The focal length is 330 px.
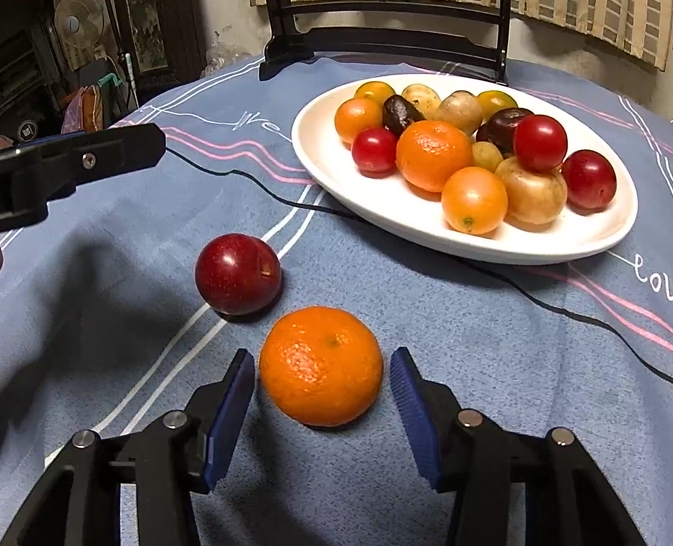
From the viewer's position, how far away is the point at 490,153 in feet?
0.59

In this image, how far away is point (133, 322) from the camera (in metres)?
0.15

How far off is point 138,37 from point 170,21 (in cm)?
30.1

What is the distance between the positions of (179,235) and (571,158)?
263mm

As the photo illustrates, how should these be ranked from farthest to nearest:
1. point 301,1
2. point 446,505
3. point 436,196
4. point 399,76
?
point 301,1 → point 399,76 → point 436,196 → point 446,505

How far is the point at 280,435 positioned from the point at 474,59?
1.544 feet

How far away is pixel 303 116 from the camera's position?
220 millimetres

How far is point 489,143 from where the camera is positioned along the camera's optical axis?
186 mm

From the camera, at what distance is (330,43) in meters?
0.42

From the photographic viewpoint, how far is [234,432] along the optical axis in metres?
0.09

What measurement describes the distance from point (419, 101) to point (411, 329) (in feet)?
0.61

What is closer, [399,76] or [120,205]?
[120,205]

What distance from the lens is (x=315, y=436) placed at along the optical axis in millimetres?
115

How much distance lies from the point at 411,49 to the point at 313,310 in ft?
1.43

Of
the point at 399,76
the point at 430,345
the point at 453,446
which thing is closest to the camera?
the point at 453,446

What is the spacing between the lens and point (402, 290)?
15.4cm

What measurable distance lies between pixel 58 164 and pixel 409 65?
1.554 ft

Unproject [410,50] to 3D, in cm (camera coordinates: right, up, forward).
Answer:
(10.8, 31.4, 37.9)

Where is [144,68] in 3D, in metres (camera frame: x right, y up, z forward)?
(-1.013, 1.101, 1.277)

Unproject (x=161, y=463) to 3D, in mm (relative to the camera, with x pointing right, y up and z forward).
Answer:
(-38, -42, 56)

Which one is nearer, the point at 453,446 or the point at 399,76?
the point at 453,446

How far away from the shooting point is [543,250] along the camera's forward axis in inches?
4.66
